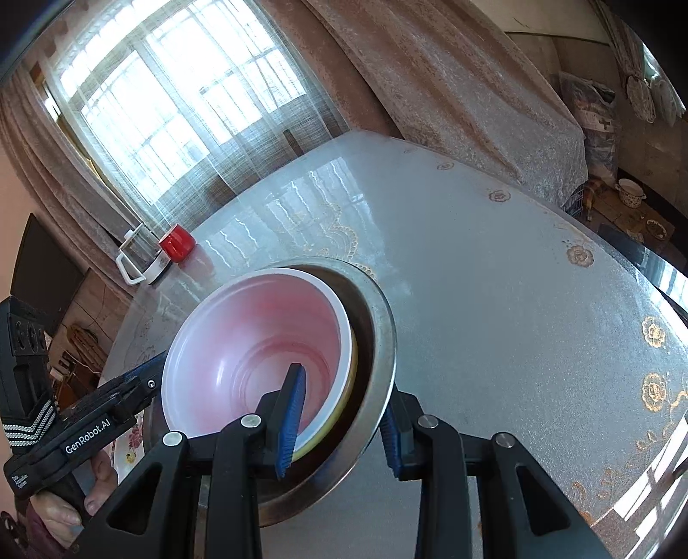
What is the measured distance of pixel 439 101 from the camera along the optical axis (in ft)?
2.001

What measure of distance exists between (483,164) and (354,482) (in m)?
0.947

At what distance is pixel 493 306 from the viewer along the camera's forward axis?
0.170 m

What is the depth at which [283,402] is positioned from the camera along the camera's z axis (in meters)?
0.089

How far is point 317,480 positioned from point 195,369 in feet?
0.358

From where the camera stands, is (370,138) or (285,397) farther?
(370,138)

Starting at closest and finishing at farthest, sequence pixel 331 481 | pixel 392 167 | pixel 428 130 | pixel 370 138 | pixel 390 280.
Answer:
pixel 331 481 → pixel 390 280 → pixel 392 167 → pixel 370 138 → pixel 428 130

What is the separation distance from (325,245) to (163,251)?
2.082 feet

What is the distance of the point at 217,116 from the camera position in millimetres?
797

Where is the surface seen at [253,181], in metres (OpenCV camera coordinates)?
(-0.352, -0.503, 0.995)

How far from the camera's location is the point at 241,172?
0.965 meters

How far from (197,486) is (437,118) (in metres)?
0.931

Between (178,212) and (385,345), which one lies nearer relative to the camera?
(385,345)

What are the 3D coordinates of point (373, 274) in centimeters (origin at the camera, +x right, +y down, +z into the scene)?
(3.5, -2.6, 25.2)

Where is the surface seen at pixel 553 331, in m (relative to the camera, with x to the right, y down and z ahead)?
(0.145, 0.021, 0.134)

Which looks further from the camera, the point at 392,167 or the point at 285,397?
the point at 392,167

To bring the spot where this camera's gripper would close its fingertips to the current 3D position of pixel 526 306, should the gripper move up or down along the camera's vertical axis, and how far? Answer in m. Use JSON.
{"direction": "up", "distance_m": 0.033}

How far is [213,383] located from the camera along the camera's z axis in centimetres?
15.3

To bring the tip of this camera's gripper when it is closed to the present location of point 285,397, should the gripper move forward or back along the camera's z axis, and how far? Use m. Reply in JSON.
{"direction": "back", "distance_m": 0.037}

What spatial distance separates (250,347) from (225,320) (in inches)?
0.97

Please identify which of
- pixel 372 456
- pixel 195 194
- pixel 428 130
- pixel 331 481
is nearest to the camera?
pixel 331 481

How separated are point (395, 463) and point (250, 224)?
538 mm

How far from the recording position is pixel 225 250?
0.499 metres

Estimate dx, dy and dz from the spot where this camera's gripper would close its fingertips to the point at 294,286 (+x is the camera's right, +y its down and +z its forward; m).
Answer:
(-0.026, -0.045, 0.025)

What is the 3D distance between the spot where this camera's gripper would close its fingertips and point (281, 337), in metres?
0.059

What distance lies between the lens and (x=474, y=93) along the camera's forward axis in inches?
23.55

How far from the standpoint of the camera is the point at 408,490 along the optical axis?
12.2 centimetres
